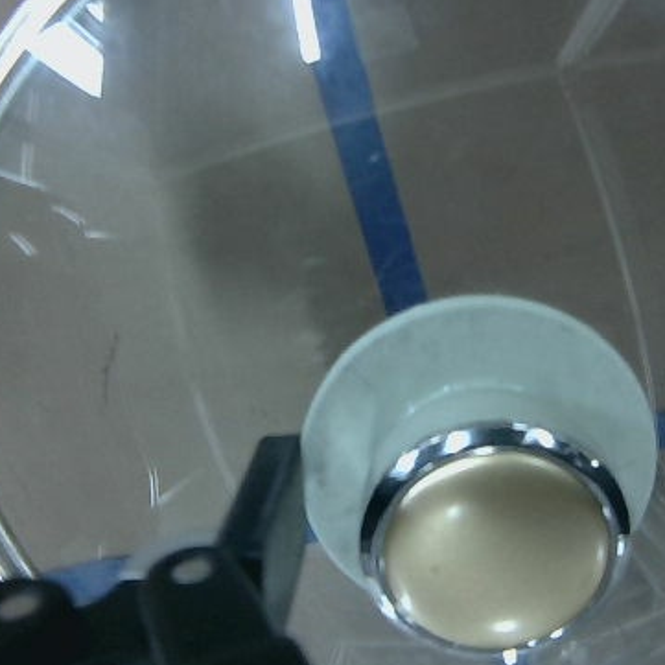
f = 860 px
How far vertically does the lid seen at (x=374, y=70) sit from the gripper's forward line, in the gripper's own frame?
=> Go 7.3cm up.
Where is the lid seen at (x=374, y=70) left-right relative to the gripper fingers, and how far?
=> It's 2.3cm left.
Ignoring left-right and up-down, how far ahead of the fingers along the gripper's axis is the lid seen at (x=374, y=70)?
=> Roughly 3.3cm.
